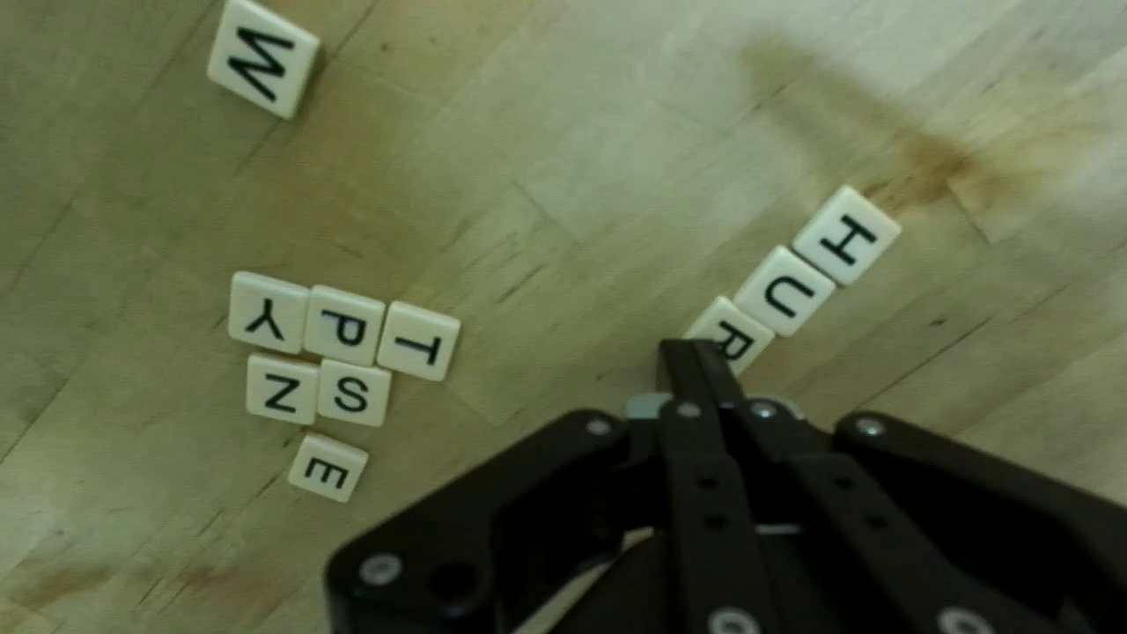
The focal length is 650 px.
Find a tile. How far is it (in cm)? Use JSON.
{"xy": [784, 291], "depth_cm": 16.4}
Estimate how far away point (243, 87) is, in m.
0.139
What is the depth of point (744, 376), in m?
0.178
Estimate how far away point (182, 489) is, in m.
0.198
